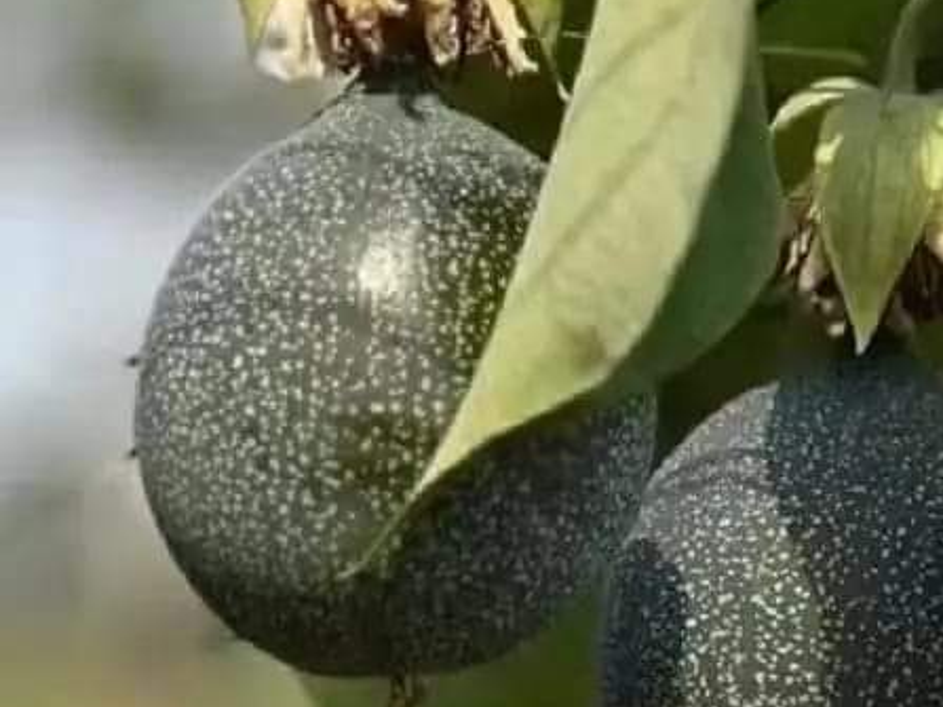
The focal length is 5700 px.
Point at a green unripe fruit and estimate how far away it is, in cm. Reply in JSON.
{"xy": [366, 408], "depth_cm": 57.5}
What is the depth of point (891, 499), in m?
0.609
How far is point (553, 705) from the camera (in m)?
0.834
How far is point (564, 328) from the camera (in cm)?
50.3
